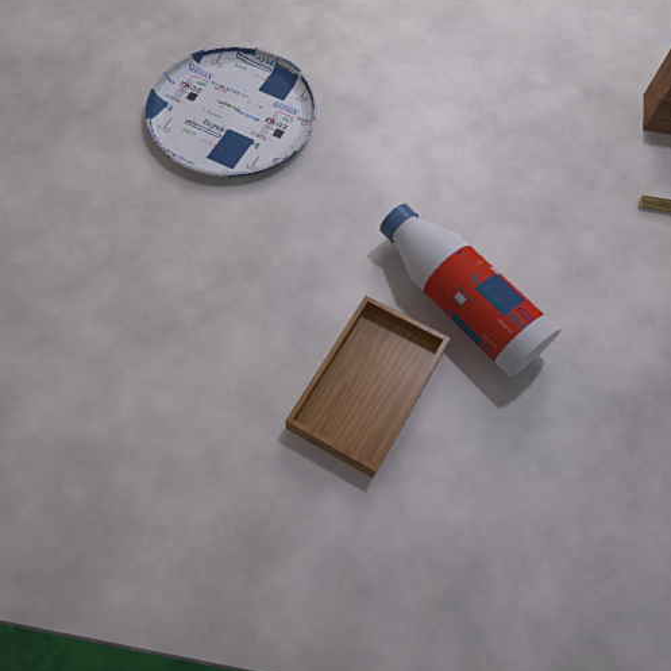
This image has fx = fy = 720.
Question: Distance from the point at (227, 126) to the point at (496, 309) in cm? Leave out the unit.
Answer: 29.9

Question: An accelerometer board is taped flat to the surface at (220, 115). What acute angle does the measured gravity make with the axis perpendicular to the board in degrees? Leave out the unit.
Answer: 0

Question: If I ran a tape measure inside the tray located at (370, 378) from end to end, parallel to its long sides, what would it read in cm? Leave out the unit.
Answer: 11.3

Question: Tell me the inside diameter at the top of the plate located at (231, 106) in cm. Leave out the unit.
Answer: 15.0

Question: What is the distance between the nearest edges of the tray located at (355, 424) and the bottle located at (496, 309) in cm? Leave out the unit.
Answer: 1.2

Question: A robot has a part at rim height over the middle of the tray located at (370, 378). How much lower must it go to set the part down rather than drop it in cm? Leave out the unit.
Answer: 1.3

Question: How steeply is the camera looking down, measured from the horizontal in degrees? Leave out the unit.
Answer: 63

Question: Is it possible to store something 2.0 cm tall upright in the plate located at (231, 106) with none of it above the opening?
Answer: Nope.

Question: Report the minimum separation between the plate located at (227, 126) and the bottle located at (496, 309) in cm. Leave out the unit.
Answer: 11.1

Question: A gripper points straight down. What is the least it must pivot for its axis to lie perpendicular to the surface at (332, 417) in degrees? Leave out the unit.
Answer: 0

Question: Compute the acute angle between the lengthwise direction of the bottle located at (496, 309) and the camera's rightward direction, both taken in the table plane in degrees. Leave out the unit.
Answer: 50

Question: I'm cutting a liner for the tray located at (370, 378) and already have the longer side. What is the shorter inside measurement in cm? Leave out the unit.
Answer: 6.5

